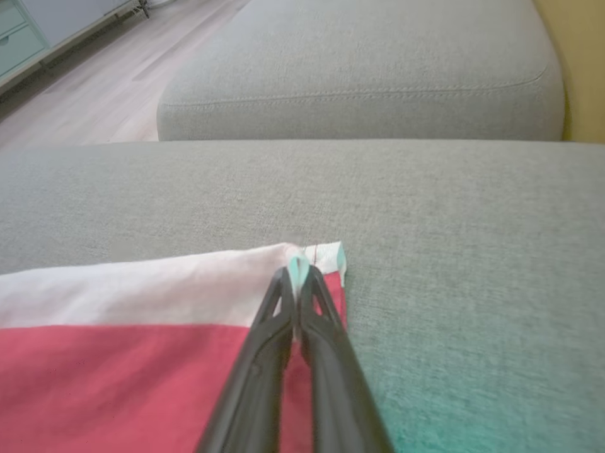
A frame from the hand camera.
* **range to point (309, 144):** 0.254 m
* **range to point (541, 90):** 0.338 m
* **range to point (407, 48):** 0.374 m
